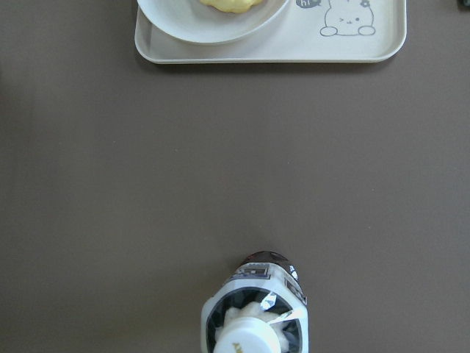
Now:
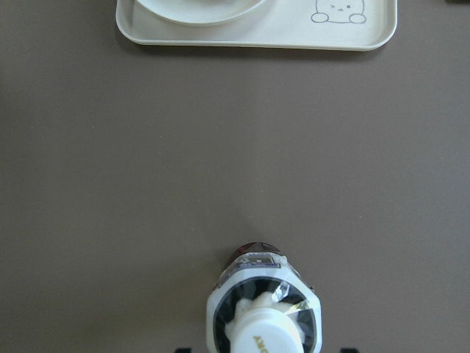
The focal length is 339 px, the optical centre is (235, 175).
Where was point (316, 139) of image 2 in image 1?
[325, 150]
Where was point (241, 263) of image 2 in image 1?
[235, 274]
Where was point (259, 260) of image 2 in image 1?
[253, 271]
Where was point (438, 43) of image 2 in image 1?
[451, 51]
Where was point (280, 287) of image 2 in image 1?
[267, 298]
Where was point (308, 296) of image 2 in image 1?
[294, 307]
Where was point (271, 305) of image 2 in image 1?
[256, 314]
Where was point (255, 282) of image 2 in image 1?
[244, 292]
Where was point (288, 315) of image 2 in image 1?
[271, 325]
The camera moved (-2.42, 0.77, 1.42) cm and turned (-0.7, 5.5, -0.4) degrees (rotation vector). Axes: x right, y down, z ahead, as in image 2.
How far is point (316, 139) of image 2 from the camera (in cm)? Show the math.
Match in image 1: (325, 150)
Lens distortion: small
Corrected for the turn = (325, 150) rotated by (0.7, -5.5, 0.4) degrees = (291, 147)
Parallax in x = 291 − 316 = -25 px
Pixels from centre = 291 − 235 = 56 px
Depth = (focal length × move right − pixels from centre × move ahead) / parallax = (339 × (-2.42) − 56 × 1.42) / (-25) = (-820.38 − 79.52) / (-25) = -899.9 / (-25) = 36.0 cm
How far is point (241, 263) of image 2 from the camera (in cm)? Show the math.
Match in image 1: (235, 274)
Lens distortion: small
Corrected for the turn = (235, 274) rotated by (0.7, -5.5, 0.4) degrees = (202, 270)
Parallax in x = 202 − 241 = -39 px
Pixels from centre = 202 − 235 = -33 px
Depth = (focal length × move right − pixels from centre × move ahead) / parallax = (339 × (-2.42) − (-33) × 1.42) / (-39) = (-820.38 − (-46.86)) / (-39) = -773.52 / (-39) = 19.8 cm
